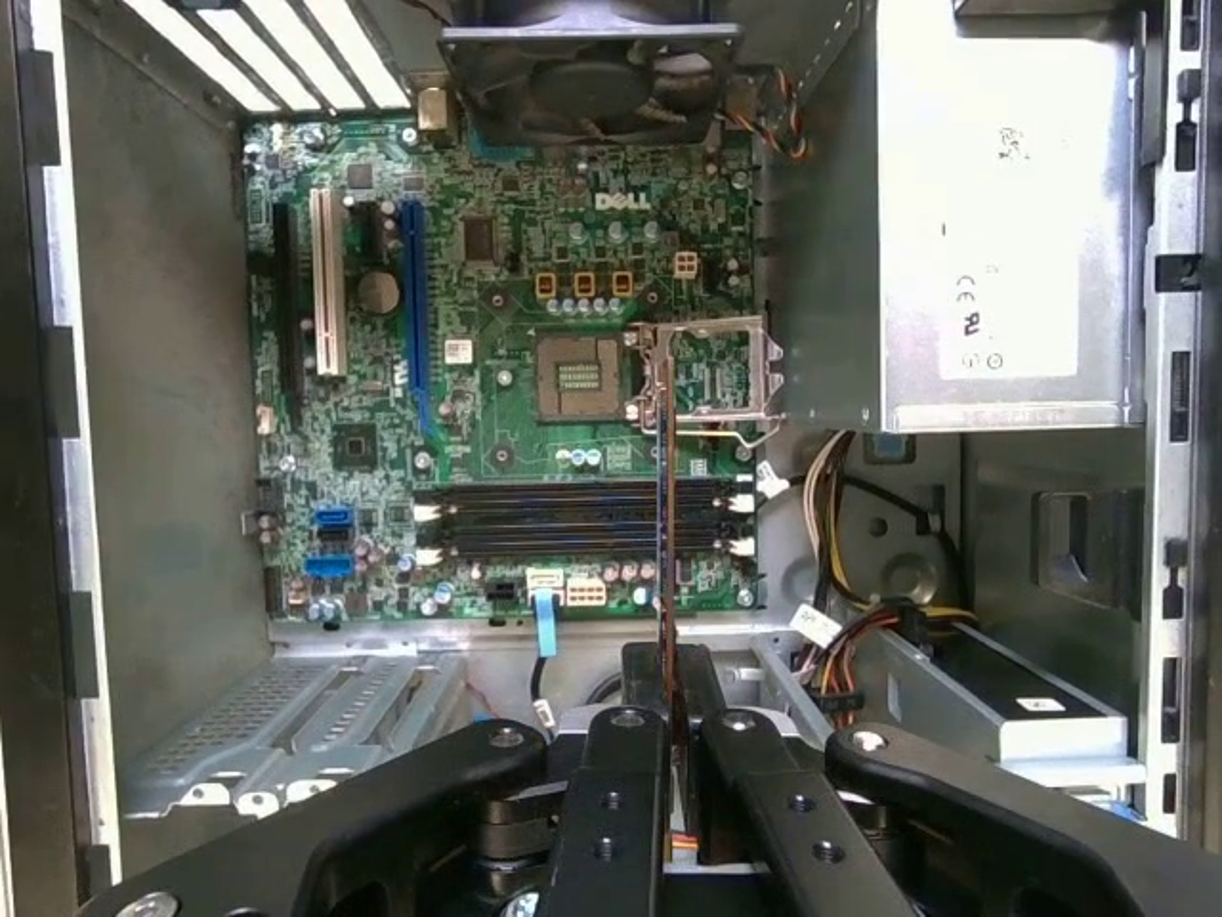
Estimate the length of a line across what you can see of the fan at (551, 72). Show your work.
True size ≈ 9.0 cm
Opposite edges: (451, 72), (728, 72)
Apparent size = 728 − 451 = 277 px
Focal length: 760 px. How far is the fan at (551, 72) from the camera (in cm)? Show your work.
Depth = focal length × true size ÷ apparent size = 760 × 9.0 ÷ 277 = 24.7 cm
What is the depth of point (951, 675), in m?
0.281
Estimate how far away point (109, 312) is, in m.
0.264
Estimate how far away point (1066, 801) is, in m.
0.091
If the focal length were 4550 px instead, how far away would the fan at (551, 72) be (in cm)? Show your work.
Depth = focal length × true size ÷ apparent size = 4550 × 9.0 ÷ 277 = 147.8 cm
